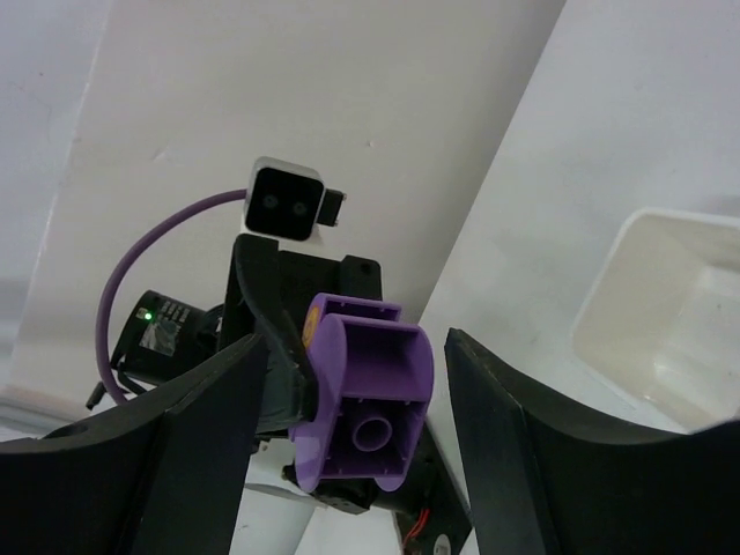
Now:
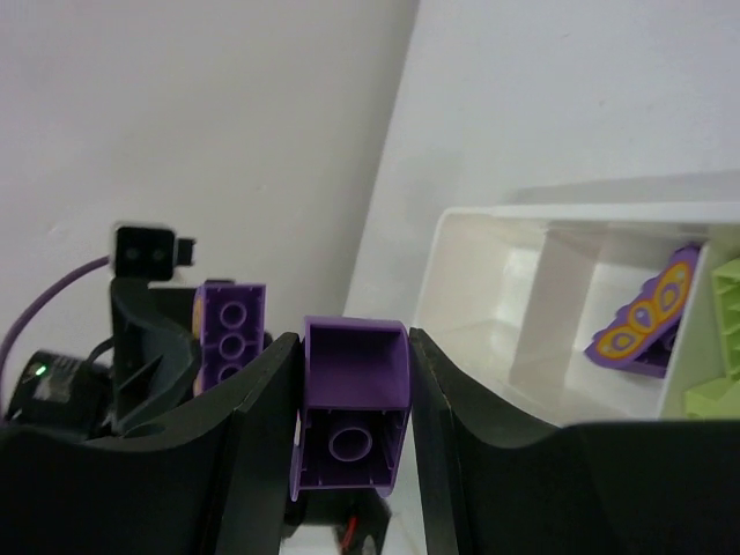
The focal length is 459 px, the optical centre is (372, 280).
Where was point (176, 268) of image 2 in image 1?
[316, 226]
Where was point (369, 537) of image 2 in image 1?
[443, 536]
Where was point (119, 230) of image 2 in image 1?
[261, 171]
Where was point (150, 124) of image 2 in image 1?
[272, 61]
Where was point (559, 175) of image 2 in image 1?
out of view
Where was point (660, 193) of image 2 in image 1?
out of view
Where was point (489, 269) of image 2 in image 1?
[674, 286]
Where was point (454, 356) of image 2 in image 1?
[613, 378]
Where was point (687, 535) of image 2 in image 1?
on the gripper
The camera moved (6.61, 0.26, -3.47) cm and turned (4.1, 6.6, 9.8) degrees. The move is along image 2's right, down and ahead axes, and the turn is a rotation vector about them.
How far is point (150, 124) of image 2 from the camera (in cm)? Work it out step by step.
Match in image 1: (272, 61)
Lens distortion: small
With the camera's turn undone = (272, 61) rotated by (-4.1, -6.6, -9.8) degrees = (185, 117)
Shift in x = 185 − 150 = 35 px
Pixels from centre = 185 − 372 = -187 px
Depth = (focal length × move right − pixels from centre × move ahead) ÷ shift = (459 × 6.61 − (-187) × (-3.47)) ÷ 35 = (3033.99 − 648.89) ÷ 35 = 2385.1 ÷ 35 = 68.1 cm
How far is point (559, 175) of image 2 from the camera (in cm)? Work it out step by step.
Match in image 1: out of view, so can't triangulate
Depth by eye ≈ 30.0 cm
